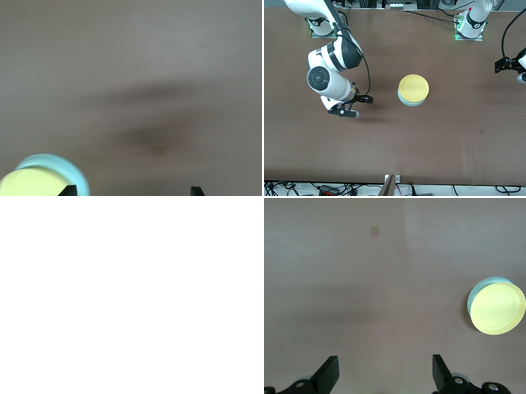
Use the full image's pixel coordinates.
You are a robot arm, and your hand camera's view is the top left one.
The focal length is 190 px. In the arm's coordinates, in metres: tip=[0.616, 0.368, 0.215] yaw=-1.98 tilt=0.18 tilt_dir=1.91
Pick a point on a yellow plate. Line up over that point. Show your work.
Yellow plate: pixel (24, 194)
Spot straight below the gripper: (156, 123)
Offset right in the image ≈ -0.276 m
Offset up in the image ≈ -0.151 m
Image right, in the arm's axes = (cos(yaw), sin(yaw)) = (cos(-1.98), sin(-1.98)) = (-0.398, -0.917)
Image up, in the arm's axes = (-sin(yaw), cos(yaw)) = (0.917, -0.398)
Move = offset right × image right + offset up × image up = -0.276 × (-0.398, -0.917) + (-0.151) × (0.917, -0.398) = (-0.029, 0.313) m
Goal = tip + move = (0.616, 0.368) + (-0.029, 0.313) = (0.587, 0.681) m
Distance to move = √((-0.029)² + 0.313²) = 0.314 m
Lined up to begin with (within 0.02 m)? 0.314 ≥ 0.02, so no
